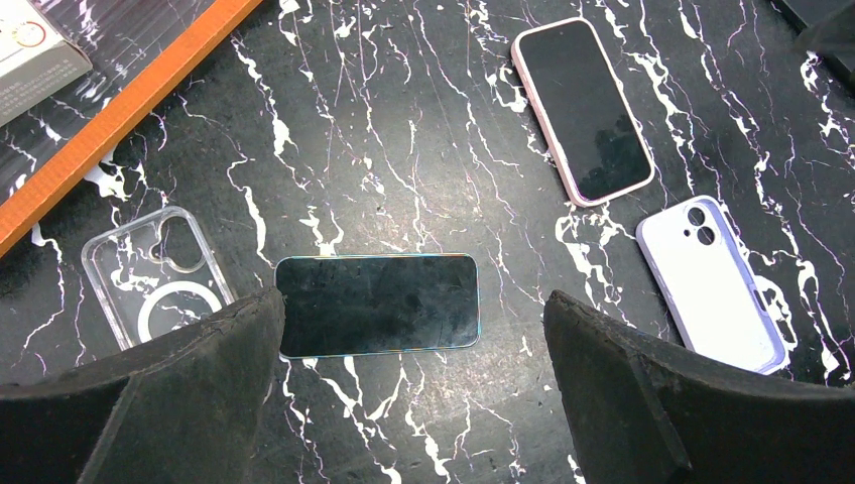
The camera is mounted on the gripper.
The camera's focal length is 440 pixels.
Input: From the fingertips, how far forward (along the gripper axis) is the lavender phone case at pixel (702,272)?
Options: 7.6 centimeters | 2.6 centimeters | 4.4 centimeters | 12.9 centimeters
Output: 12.9 centimeters
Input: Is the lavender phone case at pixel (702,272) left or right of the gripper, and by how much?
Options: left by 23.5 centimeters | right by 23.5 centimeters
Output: right by 23.5 centimeters
